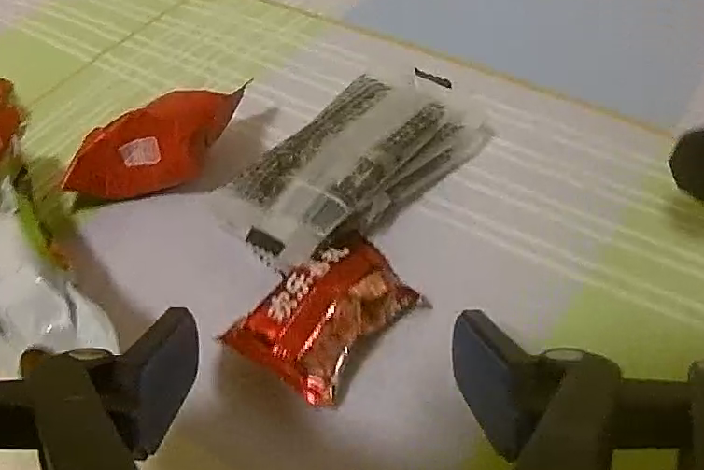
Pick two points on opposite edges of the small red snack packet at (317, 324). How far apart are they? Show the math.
True size ≈ 4.3 cm
Opposite edges: (275, 373), (381, 254)
Apparent size = √((381 - 275)² + (373 - 254)²) = 159 px
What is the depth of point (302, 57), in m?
0.285
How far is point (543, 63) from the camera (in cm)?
26.8
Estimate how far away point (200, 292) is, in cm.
20.1
